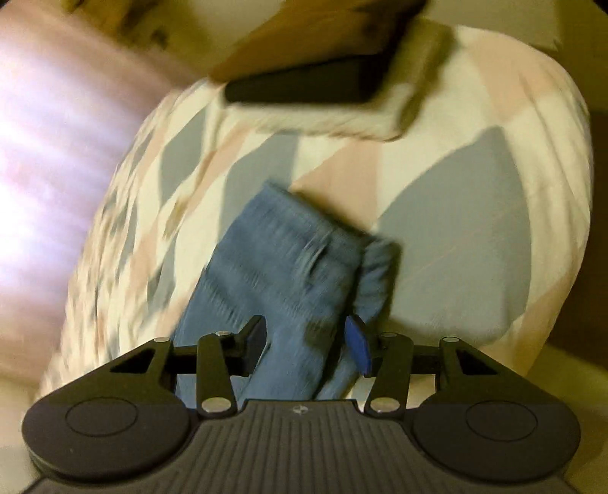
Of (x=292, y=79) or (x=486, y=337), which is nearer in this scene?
(x=486, y=337)

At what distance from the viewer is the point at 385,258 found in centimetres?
18.3

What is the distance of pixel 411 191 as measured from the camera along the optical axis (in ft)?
0.664

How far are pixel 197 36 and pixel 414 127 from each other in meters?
2.092

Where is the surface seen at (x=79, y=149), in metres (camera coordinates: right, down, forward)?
(-1.407, -0.693, 1.277)

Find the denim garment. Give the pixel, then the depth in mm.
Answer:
(289,266), 213 mm

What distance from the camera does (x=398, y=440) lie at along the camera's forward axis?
0.045 m

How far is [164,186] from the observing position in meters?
0.522

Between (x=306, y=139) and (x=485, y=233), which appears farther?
(x=306, y=139)

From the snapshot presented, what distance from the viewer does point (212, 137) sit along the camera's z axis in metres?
0.484

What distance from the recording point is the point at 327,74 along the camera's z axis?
0.702 ft

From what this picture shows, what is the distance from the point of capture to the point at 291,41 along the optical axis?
0.215 m

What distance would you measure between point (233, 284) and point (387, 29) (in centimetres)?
27.4

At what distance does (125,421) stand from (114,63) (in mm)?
2096

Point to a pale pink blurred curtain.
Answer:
(42, 160)

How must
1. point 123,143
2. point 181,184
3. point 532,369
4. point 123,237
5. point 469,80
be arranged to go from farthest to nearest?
point 123,143 > point 123,237 > point 181,184 > point 469,80 > point 532,369

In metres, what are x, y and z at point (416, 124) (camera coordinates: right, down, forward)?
(0.104, -0.124, 0.224)

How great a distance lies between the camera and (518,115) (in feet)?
0.534

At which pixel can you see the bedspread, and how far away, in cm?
[475, 213], 16.3 cm

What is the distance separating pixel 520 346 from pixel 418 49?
290mm
